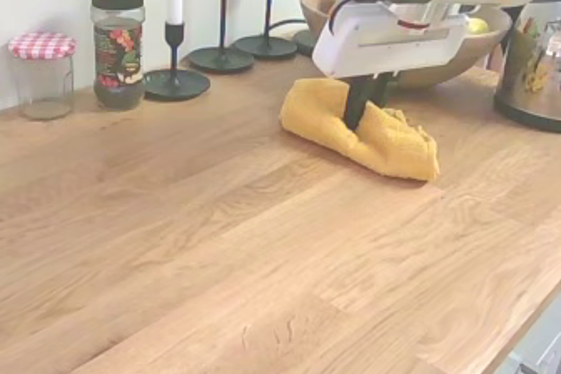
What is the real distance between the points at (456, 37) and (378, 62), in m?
0.115
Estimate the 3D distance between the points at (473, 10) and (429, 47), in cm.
6.1
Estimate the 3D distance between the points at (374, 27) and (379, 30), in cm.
1.1
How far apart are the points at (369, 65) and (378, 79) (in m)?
0.041
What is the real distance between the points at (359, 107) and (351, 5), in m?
0.153
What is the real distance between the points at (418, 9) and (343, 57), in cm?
9.0
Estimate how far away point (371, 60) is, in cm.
71.9
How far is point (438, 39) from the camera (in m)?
0.755
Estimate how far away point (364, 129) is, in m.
0.808
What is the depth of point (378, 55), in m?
0.719
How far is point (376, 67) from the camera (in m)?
0.730
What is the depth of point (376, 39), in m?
0.705
